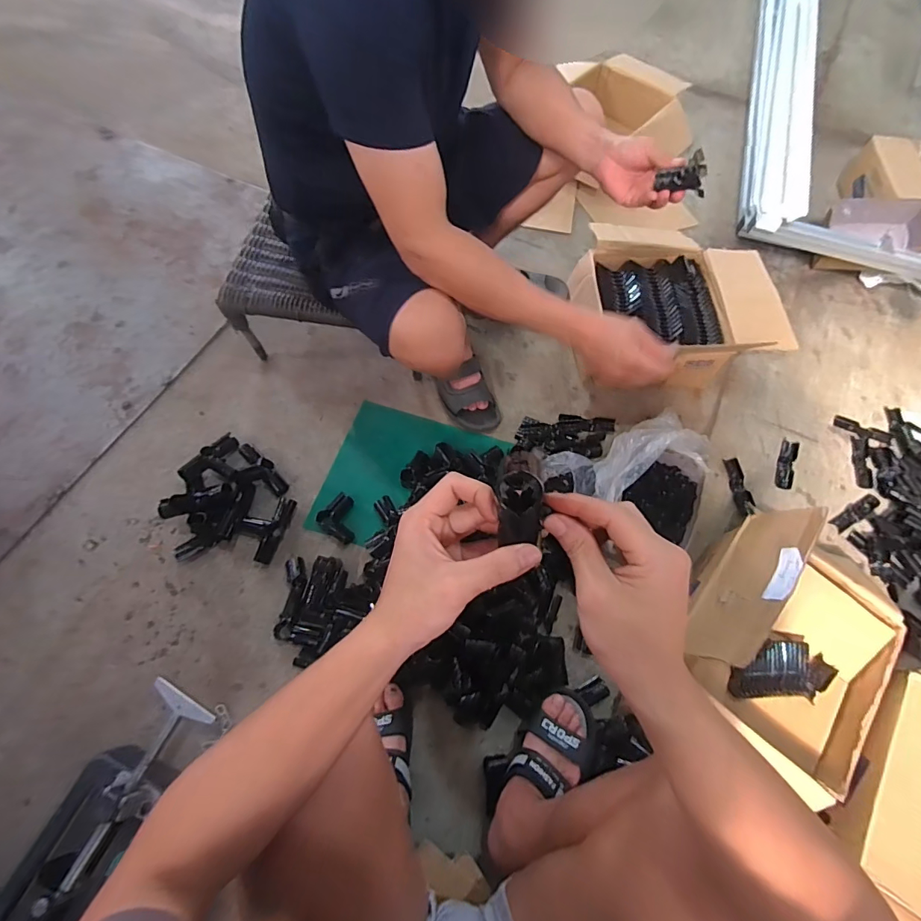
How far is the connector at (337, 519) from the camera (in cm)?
89.4
